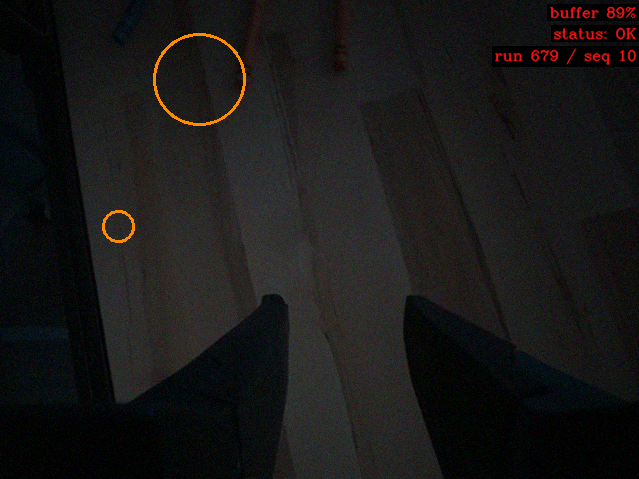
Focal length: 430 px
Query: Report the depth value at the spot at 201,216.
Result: 26.2 cm
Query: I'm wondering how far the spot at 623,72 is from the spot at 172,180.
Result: 27.6 cm
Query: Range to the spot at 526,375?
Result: 6.6 cm
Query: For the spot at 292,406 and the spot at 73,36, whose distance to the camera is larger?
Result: The spot at 73,36
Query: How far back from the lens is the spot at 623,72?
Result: 25.3 cm
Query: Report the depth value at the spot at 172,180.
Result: 26.7 cm
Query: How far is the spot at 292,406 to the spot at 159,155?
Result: 17.3 cm
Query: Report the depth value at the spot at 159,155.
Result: 27.0 cm
